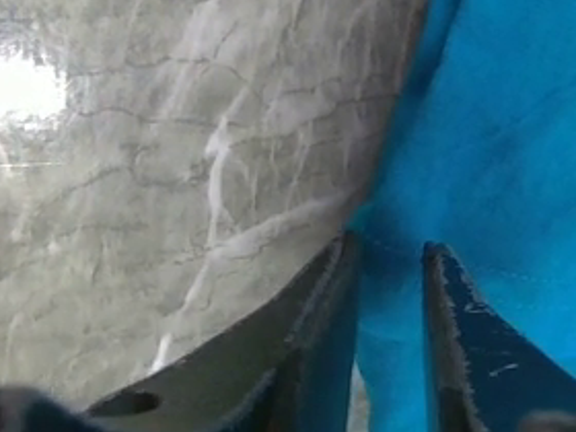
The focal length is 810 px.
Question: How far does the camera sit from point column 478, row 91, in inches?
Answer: 5.8 inches.

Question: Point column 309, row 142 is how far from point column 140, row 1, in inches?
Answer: 1.6 inches.

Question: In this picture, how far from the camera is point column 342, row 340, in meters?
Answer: 0.122 meters.

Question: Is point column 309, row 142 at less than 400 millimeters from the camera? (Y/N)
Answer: Y.

